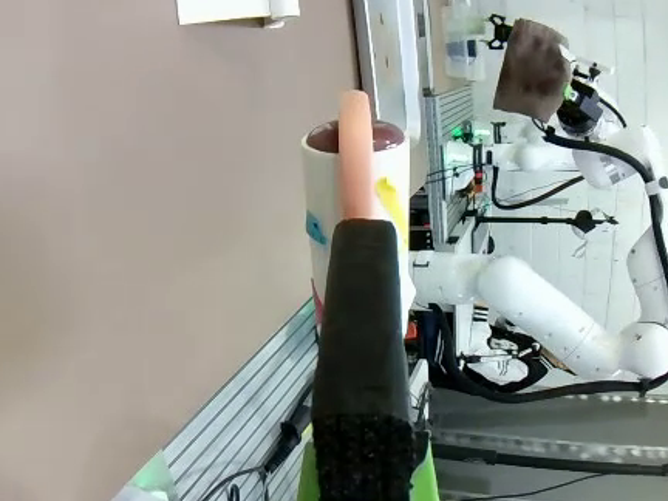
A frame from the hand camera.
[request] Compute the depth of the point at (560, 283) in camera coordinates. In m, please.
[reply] about 3.94 meters
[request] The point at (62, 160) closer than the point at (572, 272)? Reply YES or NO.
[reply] YES
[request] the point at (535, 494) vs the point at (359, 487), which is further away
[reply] the point at (535, 494)
